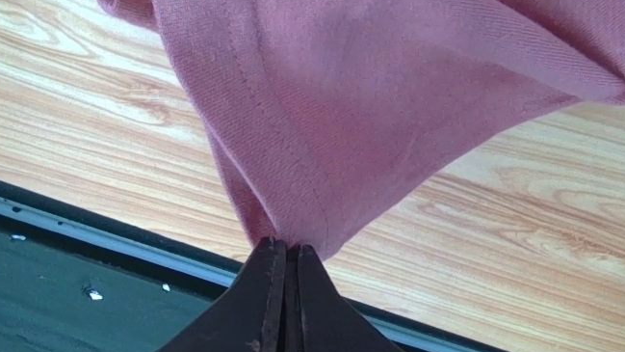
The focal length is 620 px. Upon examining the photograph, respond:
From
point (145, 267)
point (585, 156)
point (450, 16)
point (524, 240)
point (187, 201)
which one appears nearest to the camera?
point (450, 16)

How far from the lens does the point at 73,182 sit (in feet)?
0.83

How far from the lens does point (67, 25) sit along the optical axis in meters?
0.21

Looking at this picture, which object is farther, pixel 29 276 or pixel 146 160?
pixel 29 276

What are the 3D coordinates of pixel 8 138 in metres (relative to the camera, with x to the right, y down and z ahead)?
(-0.123, -0.015, 0.246)

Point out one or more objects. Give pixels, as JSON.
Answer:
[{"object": "dusty-rose t-shirt", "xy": [377, 49]}]

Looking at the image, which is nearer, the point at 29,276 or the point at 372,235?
the point at 372,235

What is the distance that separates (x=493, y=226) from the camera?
22.2 cm

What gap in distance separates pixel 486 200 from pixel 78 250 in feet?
0.57

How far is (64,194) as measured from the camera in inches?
10.07

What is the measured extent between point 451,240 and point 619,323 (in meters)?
0.07

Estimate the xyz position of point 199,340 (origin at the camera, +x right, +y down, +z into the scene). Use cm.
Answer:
(-1.6, 2.3, 8.5)

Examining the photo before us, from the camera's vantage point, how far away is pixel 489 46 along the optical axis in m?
0.18

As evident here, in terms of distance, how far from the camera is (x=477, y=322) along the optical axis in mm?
246

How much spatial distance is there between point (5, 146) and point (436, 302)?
0.18 metres

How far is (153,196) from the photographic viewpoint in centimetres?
24.7

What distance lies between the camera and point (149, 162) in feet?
0.78

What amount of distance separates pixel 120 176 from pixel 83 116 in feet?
0.09
